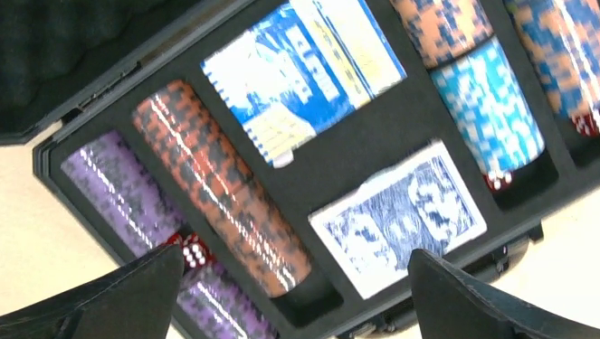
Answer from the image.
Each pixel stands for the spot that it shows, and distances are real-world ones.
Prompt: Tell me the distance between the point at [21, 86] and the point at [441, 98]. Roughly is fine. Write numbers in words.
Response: twenty-three centimetres

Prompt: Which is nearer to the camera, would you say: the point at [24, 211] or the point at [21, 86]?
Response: the point at [21, 86]

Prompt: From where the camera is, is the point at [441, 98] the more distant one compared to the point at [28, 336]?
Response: yes

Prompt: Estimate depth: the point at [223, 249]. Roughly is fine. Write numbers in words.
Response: twenty-five centimetres

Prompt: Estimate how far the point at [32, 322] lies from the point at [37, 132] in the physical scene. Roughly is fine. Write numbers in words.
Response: eighteen centimetres

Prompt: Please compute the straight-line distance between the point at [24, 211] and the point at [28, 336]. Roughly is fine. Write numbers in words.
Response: twenty-eight centimetres

